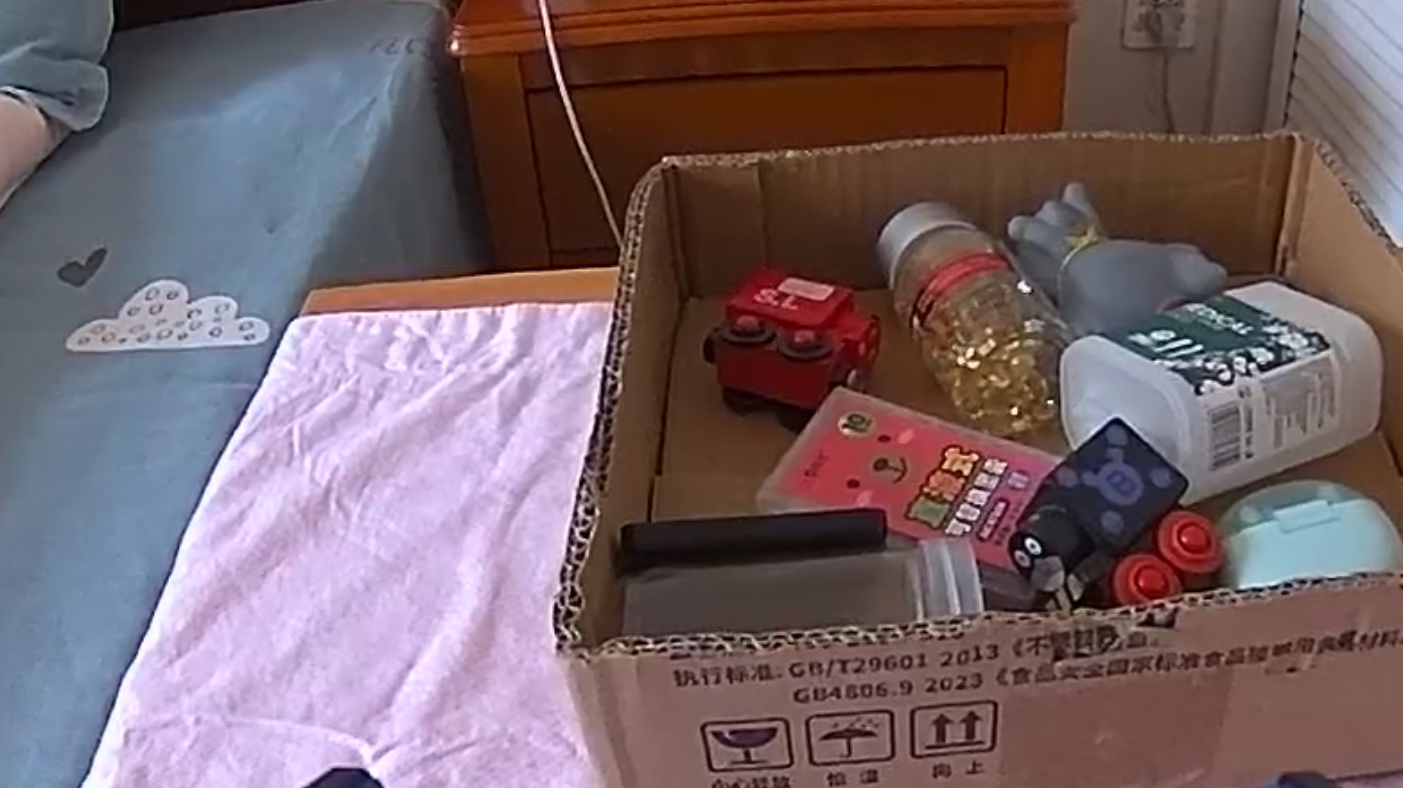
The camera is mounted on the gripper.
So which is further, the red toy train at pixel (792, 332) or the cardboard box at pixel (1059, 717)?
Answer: red toy train
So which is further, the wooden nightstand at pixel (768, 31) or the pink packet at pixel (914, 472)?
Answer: wooden nightstand
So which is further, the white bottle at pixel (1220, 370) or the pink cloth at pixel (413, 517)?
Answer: pink cloth
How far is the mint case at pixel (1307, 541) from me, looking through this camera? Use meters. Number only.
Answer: 0.362
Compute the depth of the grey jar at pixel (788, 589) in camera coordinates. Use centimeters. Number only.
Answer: 32.8
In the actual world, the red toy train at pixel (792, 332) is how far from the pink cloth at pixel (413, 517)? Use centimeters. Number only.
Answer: 14.3
